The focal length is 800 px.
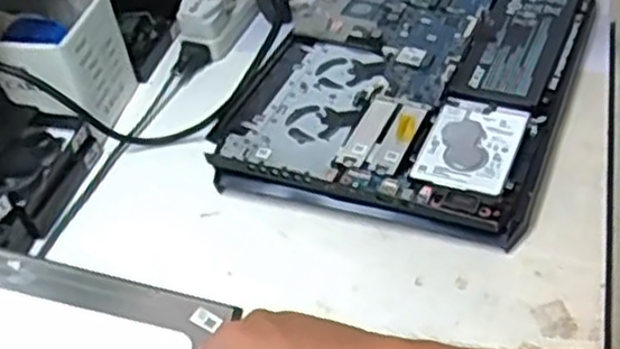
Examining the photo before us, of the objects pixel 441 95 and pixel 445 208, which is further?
pixel 441 95

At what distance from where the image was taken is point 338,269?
0.565 metres

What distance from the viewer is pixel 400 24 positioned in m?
0.749

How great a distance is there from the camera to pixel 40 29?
0.683 metres

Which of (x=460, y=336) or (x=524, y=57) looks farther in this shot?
(x=524, y=57)

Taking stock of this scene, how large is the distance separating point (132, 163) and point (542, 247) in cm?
34.0

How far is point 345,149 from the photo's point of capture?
2.031 ft

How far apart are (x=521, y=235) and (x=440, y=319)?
0.292 feet

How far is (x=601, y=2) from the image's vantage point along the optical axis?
30.79 inches

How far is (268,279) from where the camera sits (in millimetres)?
575

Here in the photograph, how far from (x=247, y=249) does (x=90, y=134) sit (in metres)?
0.188

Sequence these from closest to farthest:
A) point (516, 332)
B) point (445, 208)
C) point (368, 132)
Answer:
point (516, 332) → point (445, 208) → point (368, 132)

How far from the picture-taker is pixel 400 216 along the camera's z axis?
1.901 ft

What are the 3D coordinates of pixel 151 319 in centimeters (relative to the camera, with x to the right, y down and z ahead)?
(-9.6, 9.0, 50.9)

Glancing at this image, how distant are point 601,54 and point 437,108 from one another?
0.649 ft

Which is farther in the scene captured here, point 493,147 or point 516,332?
point 493,147

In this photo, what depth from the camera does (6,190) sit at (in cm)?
61.0

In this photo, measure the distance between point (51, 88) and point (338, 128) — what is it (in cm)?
22.6

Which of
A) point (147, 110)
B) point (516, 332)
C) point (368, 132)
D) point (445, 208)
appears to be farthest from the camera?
point (147, 110)

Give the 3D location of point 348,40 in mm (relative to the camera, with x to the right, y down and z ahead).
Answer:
(36, -121, 739)

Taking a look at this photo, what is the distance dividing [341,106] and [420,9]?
157 millimetres

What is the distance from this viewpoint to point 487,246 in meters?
0.563

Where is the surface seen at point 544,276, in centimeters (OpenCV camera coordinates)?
(16.2, 7.0, 53.4)
